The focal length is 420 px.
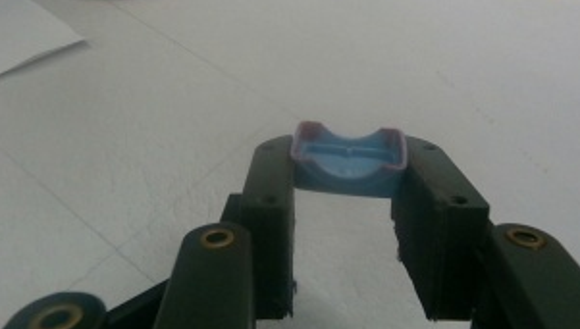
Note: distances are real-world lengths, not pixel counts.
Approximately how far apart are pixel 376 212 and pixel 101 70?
0.14 meters

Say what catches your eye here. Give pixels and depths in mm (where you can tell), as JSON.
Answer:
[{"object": "flattened blue cap", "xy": [345, 158]}, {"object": "white table", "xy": [498, 62], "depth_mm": 246}]

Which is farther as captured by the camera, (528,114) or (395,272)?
(528,114)

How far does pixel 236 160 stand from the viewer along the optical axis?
0.17m

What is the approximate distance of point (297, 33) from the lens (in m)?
0.23

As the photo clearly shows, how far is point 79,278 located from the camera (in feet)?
0.43

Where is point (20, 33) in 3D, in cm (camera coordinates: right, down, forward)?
(-12.5, -6.1, 19.6)

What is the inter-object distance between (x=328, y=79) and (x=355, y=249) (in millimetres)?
94

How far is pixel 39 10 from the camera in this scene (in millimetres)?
209

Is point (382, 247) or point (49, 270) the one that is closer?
point (49, 270)

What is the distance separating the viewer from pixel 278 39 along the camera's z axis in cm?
22.5

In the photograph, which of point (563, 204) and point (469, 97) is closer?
point (563, 204)

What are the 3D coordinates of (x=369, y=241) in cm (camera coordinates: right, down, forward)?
(2.9, 2.8, 15.4)

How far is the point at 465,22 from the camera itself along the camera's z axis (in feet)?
0.88

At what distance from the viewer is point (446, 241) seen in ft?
0.23

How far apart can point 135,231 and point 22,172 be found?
0.157ft

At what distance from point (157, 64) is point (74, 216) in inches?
3.33

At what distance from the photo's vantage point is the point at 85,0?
0.22 metres
